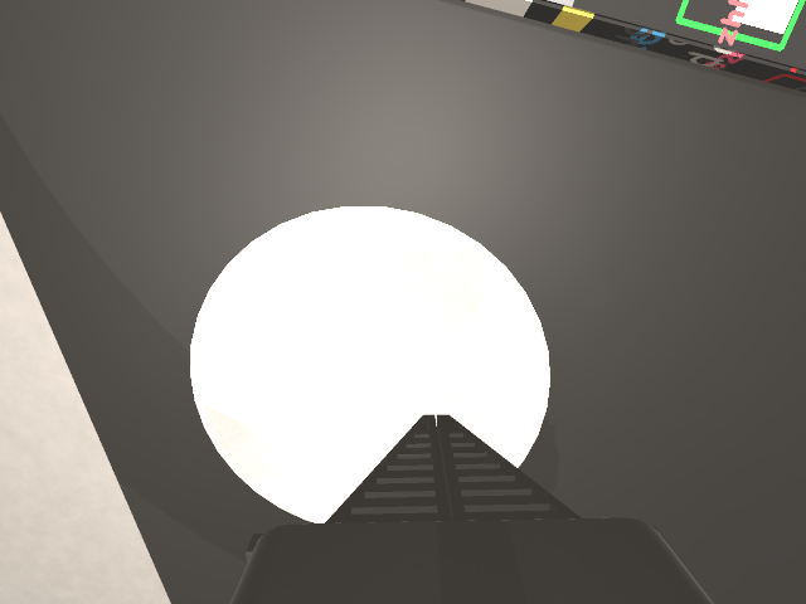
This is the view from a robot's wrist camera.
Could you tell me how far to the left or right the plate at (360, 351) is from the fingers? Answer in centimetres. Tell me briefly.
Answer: Close to 3.2 cm to the left.
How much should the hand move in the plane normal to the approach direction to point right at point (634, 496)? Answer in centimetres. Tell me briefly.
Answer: Translate 10.2 cm to the right and 5.7 cm down.
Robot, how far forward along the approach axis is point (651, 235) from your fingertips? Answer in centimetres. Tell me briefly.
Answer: It's 2.6 cm.
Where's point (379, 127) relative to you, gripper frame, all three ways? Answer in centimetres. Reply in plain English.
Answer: 2.2 cm to the left, 11.3 cm up and 2.9 cm forward, gripper frame.
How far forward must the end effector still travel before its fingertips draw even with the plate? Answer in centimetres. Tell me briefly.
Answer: About 2.6 cm, forward only.
